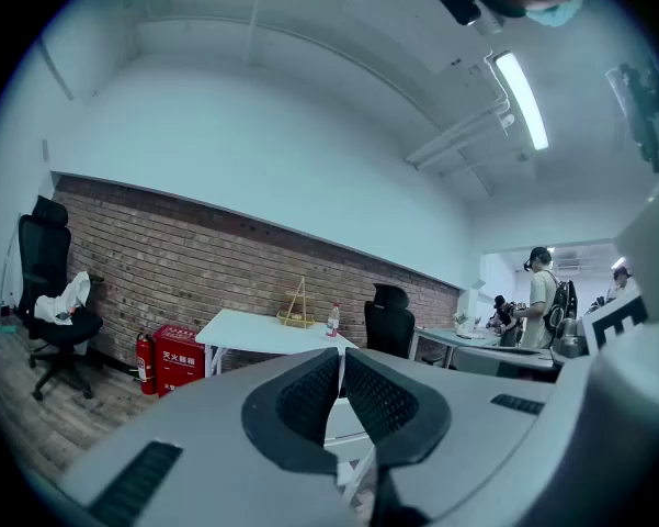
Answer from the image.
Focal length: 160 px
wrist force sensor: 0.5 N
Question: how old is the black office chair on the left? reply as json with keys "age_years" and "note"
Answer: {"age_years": null, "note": "can't tell the chair's age from a photo"}

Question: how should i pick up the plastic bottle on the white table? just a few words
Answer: gently around the middle, keep it upright

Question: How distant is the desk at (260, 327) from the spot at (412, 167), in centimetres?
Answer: 235 centimetres

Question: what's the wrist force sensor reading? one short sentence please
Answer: the wrist force sensor reads 0.5 N.

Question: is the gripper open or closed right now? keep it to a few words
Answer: nearly closed, tips almost touching

